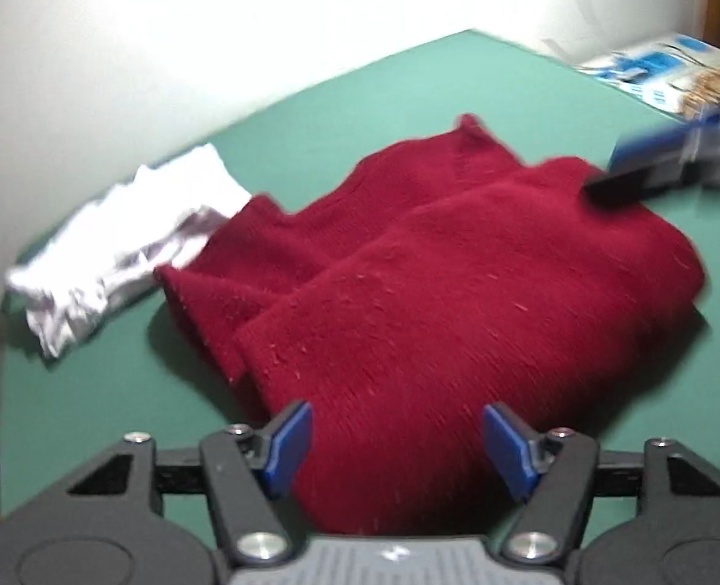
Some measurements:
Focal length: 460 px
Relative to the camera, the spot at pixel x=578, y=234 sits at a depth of 0.229 m.
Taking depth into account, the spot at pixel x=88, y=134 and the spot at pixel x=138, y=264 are 0.277 m apart.
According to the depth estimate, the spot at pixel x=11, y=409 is 0.328 m from the camera.
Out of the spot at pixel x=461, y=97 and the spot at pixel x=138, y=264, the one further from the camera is the spot at pixel x=461, y=97.
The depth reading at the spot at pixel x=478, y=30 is 0.653 m.
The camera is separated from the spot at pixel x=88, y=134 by 0.502 m.
